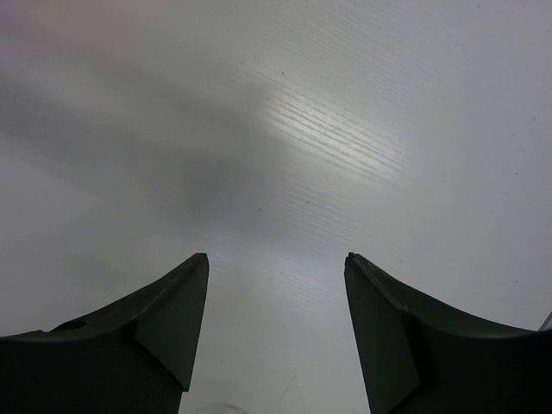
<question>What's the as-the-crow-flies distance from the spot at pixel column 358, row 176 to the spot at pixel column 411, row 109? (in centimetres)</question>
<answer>6.7 centimetres.</answer>
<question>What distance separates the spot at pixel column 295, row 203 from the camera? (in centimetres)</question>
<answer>28.3 centimetres.</answer>
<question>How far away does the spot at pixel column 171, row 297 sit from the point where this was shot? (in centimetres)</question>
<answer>9.7 centimetres.</answer>
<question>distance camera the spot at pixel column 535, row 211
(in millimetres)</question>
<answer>303 millimetres.</answer>
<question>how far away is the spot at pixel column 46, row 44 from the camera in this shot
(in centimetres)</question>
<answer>23.6 centimetres.</answer>
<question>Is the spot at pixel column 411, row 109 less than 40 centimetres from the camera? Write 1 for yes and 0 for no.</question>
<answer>1</answer>
